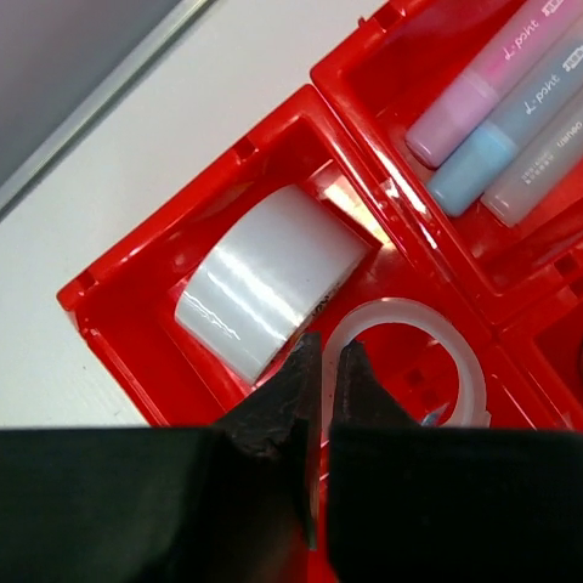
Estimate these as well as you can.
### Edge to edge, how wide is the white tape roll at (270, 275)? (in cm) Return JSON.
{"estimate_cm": 4.6}

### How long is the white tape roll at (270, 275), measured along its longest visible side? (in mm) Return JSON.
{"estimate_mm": 76}

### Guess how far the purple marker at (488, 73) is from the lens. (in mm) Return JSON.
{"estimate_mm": 223}

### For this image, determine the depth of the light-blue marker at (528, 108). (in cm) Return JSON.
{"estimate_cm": 22.3}

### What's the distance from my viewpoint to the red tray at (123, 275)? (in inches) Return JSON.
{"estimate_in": 8.1}

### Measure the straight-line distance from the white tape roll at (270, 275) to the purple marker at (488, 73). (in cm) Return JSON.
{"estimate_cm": 14.2}

